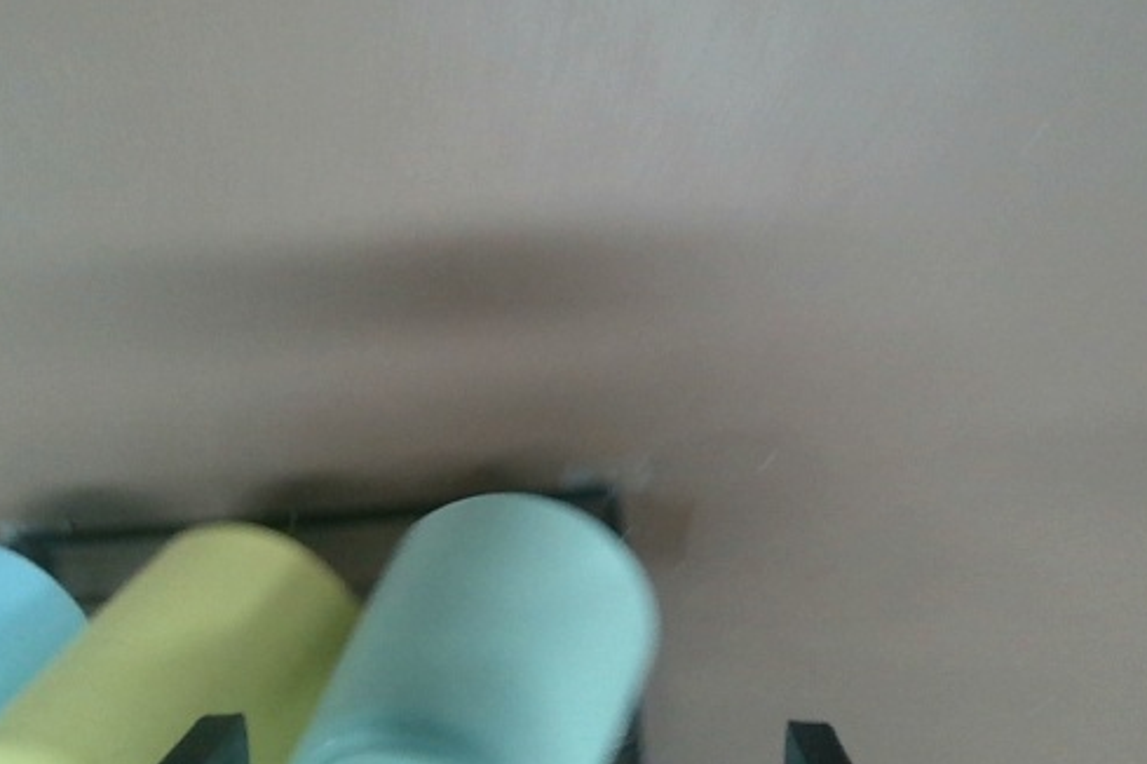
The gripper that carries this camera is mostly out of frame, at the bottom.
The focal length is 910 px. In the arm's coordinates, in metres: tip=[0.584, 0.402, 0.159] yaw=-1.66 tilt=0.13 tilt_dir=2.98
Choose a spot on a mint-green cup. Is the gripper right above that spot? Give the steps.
Mint-green cup: at (467, 748)
Spot straight below the gripper: (532, 671)
Error right in the picture ≈ -0.012 m
Error up in the picture ≈ -0.006 m
Picture right, in the arm's axes = (cos(yaw), sin(yaw)) = (cos(-1.66), sin(-1.66)) = (-0.089, -0.996)
Picture up, in the arm's axes = (-sin(yaw), cos(yaw)) = (0.996, -0.089)
Move = error right * picture right + error up * picture up = -0.012 * (-0.089, -0.996) + (-0.006) * (0.996, -0.089) = (-0.005, 0.012) m
Target = tip + move = (0.584, 0.402) + (-0.005, 0.012) = (0.579, 0.414) m
Distance to move = sqrt((-0.005)^2 + 0.012^2) = 0.013 m
Lined up (within 0.02 m)? 0.013 < 0.02, so yes
